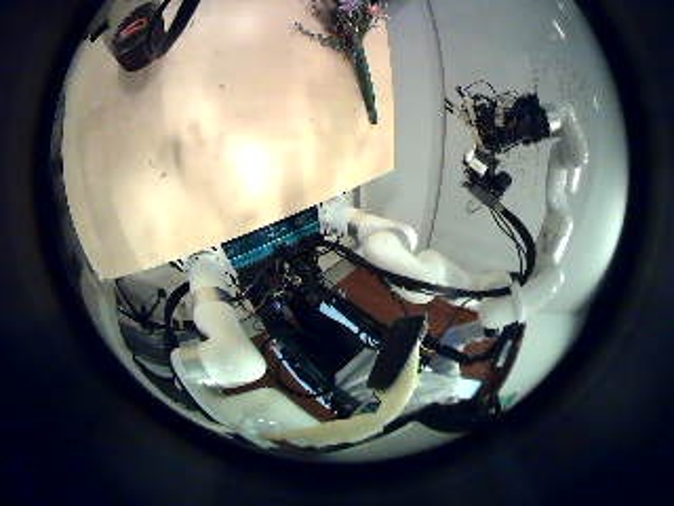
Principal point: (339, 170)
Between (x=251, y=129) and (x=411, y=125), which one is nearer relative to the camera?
(x=251, y=129)

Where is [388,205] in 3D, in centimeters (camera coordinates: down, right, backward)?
(31.5, 45.2, -141.8)

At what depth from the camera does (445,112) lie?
899 mm

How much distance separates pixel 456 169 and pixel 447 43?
0.858 meters

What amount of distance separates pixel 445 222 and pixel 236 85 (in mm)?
1395

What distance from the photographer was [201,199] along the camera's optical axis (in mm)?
265

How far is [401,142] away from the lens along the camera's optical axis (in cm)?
119.2

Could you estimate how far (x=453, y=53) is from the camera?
724 mm

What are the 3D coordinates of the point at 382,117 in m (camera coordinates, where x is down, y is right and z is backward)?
(-0.236, 0.186, -0.662)

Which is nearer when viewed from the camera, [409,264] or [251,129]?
[409,264]

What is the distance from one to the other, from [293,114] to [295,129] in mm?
39

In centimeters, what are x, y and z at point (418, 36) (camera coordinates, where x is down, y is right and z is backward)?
(-96.8, 56.6, -84.7)

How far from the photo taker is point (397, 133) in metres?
1.203

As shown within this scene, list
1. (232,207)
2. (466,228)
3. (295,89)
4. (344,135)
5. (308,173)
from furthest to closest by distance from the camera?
1. (466,228)
2. (344,135)
3. (308,173)
4. (295,89)
5. (232,207)

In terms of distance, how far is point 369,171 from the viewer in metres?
0.649

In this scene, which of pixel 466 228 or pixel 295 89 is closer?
pixel 295 89

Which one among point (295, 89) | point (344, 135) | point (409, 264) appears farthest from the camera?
point (344, 135)

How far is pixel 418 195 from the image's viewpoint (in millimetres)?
1185

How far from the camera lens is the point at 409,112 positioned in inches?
42.69

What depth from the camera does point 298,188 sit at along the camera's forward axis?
43.0cm

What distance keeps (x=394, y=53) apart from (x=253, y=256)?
1.482 m

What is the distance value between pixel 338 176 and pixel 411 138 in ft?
2.784

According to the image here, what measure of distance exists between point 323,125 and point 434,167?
94.5 cm
